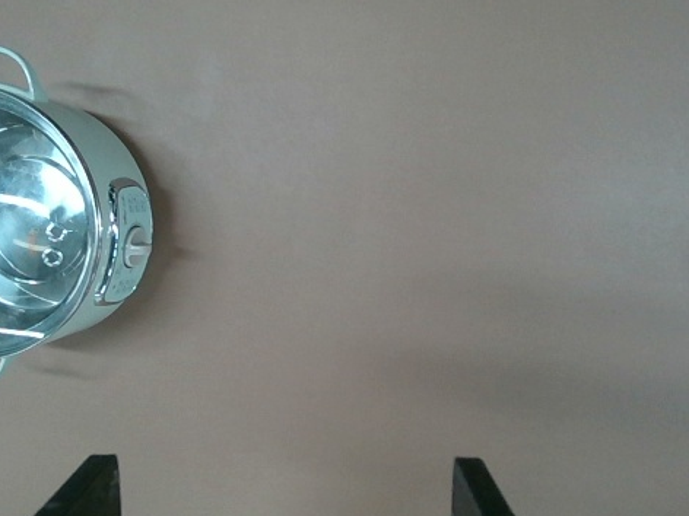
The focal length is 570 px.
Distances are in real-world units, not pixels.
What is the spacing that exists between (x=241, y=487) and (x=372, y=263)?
301mm

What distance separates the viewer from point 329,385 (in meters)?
0.624

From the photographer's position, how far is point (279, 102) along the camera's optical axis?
59.6cm

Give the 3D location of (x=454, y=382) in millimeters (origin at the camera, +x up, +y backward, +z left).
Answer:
(-136, -618, -119)

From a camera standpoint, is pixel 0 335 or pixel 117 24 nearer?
pixel 0 335

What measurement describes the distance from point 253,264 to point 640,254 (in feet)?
1.335

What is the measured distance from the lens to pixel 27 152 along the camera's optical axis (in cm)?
55.3

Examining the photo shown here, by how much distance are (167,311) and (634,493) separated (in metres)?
0.554

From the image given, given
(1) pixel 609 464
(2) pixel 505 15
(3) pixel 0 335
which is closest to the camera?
(3) pixel 0 335

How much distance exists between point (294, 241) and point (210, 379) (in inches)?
7.24

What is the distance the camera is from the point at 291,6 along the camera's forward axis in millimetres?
586

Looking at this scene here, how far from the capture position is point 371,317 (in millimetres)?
615

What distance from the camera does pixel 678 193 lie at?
59.1 centimetres

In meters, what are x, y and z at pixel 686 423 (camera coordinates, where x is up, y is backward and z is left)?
(-0.178, -0.613, -0.367)

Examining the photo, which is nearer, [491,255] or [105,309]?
[105,309]

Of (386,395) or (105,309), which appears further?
(386,395)

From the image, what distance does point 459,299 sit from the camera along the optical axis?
1.999 ft

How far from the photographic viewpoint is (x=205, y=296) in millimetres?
620

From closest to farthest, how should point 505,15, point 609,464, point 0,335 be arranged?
point 0,335
point 505,15
point 609,464

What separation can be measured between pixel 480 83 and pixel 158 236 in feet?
1.239

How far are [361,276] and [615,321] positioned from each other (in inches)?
10.72

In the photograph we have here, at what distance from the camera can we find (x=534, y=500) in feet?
2.060

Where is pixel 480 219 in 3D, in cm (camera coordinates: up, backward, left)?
(4.0, -60.0, -14.2)
